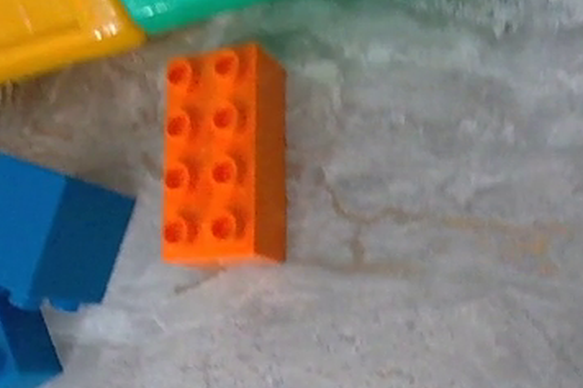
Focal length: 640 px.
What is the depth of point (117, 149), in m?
0.224
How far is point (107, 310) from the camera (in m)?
0.218
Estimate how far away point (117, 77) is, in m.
0.227
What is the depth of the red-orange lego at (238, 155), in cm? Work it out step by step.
Actual span ≈ 3.6 cm
Endpoints: (164, 155), (284, 155)
Span in the image = 284 − 164 = 120 px
Distance = focal length × actual span / span in the image = 640 × 3.6 / 120 = 19.2 cm
